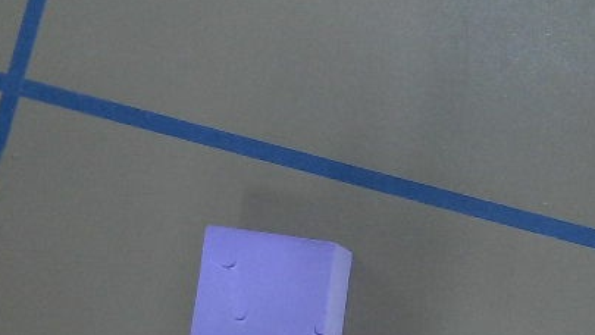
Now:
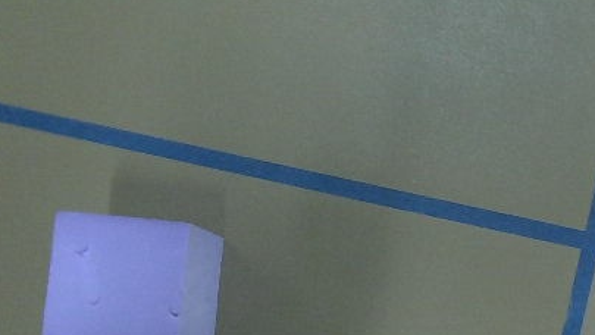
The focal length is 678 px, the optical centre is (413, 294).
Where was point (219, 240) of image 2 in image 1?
[349, 255]
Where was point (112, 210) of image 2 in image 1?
[248, 223]
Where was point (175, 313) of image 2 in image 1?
[319, 332]
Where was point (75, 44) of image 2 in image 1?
[213, 56]
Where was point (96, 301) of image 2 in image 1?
[241, 317]
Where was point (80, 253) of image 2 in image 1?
[227, 268]
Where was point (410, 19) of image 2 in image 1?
[548, 40]
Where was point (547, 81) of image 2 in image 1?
out of view
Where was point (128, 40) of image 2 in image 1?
[265, 53]
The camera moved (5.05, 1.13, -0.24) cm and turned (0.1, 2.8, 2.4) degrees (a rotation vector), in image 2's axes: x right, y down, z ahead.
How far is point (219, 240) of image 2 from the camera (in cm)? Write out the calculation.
In image 1: (349, 255)
Lens distortion: small
With the camera's turn undone = (349, 255) rotated by (-0.1, -2.8, -2.4) degrees = (314, 259)
Shift in x = 314 − 219 = 95 px
Pixels from centre = 314 − 413 = -99 px
Depth = (focal length × move right − pixels from centre × move ahead) ÷ shift = (678 × 5.05 − (-99) × (-0.24)) ÷ 95 = (3423.9 − 23.76) ÷ 95 = 3400.14 ÷ 95 = 35.8 cm
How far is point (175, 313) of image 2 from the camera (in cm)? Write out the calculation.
In image 1: (319, 332)
Lens distortion: small
With the camera's turn undone = (319, 332) rotated by (-0.1, -2.8, -2.4) degrees = (287, 338)
Shift in x = 287 − 175 = 112 px
Pixels from centre = 287 − 413 = -126 px
Depth = (focal length × move right − pixels from centre × move ahead) ÷ shift = (678 × 5.05 − (-126) × (-0.24)) ÷ 112 = (3423.9 − 30.24) ÷ 112 = 3393.66 ÷ 112 = 30.3 cm
